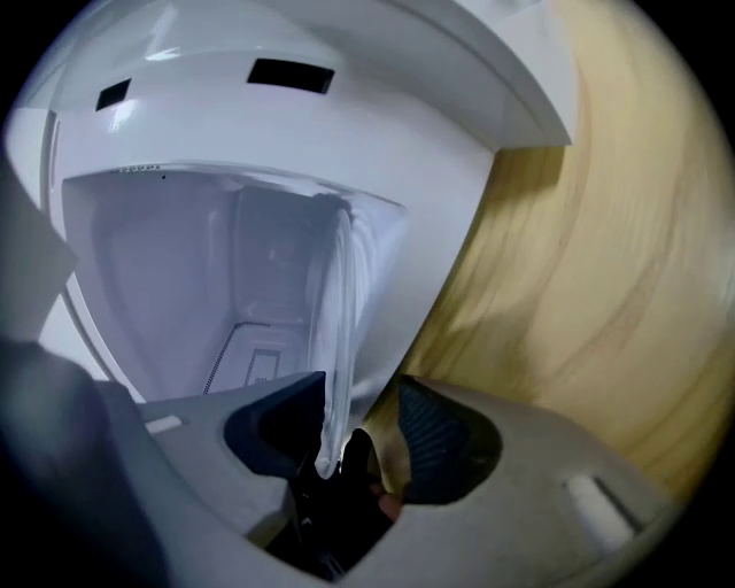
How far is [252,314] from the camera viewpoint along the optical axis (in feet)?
1.08

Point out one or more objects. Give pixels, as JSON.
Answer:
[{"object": "plate", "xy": [335, 334]}]

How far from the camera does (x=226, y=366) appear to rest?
0.24 m
